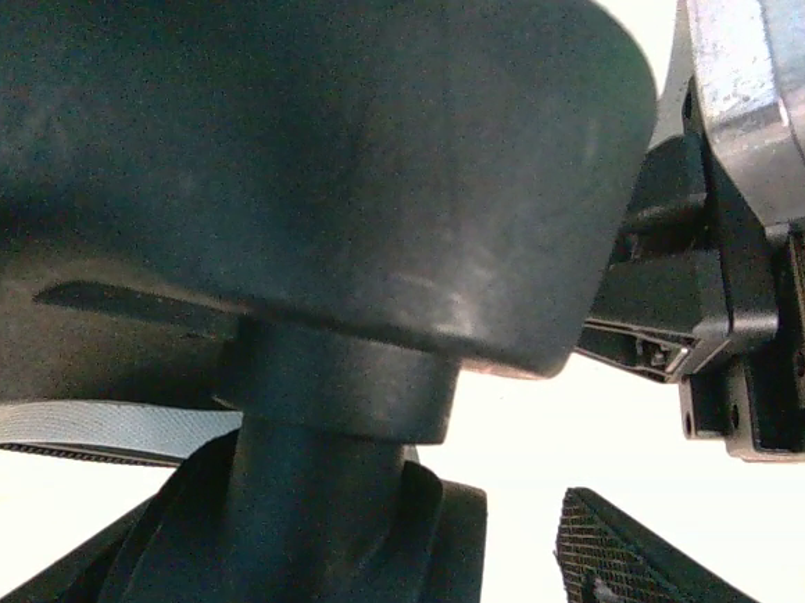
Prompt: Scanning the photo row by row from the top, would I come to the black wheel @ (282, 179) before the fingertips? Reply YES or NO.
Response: YES

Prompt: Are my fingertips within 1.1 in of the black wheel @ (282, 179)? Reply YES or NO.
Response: NO

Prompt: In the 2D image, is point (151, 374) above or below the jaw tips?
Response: above

